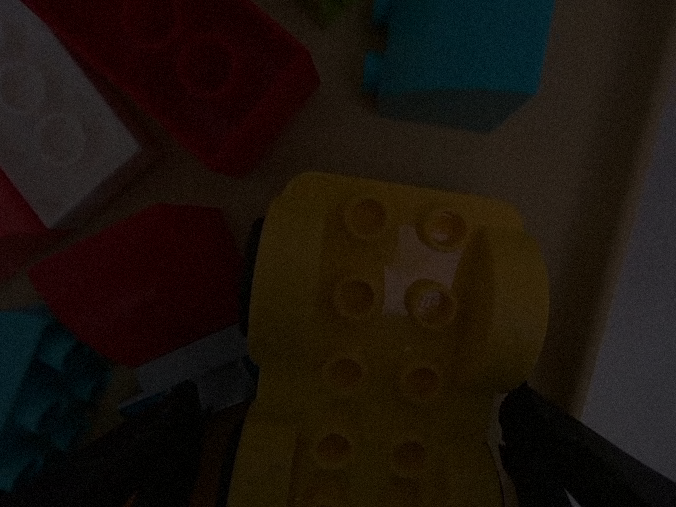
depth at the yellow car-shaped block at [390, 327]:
7.5 centimeters
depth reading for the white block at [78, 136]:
9.6 centimeters
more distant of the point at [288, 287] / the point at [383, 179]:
The point at [383, 179]
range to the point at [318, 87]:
10.1 centimeters
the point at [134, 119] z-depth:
10.4 centimeters
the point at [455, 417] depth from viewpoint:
7.7 centimeters
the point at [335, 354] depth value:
7.3 centimeters
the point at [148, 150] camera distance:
10.0 centimeters
